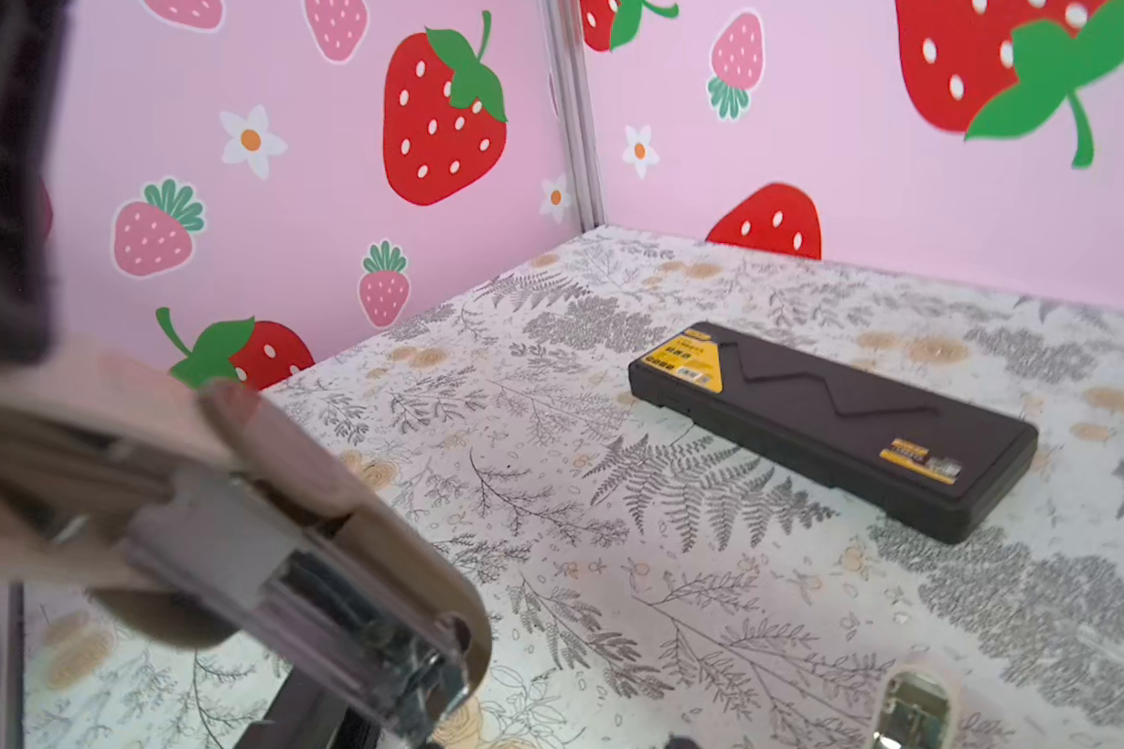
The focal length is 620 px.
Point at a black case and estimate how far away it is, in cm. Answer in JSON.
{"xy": [927, 454], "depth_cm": 33.4}
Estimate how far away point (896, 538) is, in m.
0.33
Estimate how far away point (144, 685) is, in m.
0.35
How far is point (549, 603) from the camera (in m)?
0.34
